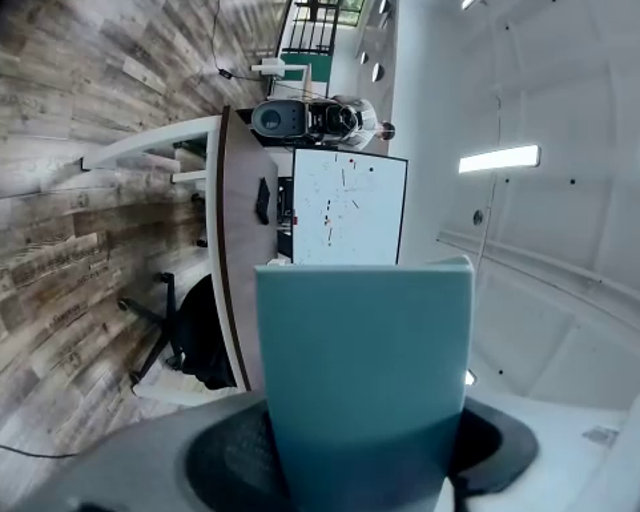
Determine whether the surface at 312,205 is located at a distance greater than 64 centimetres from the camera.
Yes.
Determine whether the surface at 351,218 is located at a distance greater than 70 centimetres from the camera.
Yes.
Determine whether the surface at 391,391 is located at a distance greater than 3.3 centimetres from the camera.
Yes.
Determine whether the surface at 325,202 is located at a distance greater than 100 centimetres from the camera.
Yes.
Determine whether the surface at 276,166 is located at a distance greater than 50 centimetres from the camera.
Yes.
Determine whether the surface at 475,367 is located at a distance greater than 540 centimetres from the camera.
No.
